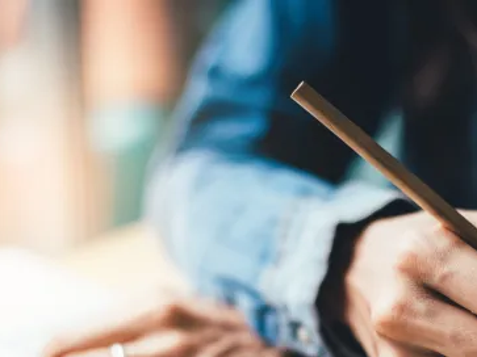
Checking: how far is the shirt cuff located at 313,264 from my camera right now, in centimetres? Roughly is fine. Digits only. 64
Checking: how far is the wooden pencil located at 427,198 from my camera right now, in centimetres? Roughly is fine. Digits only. 51
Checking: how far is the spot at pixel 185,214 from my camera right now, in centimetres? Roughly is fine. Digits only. 78
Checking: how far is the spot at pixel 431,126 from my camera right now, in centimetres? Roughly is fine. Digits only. 91
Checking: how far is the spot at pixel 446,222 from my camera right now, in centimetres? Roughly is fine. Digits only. 52
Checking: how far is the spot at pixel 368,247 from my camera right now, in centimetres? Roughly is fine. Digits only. 61
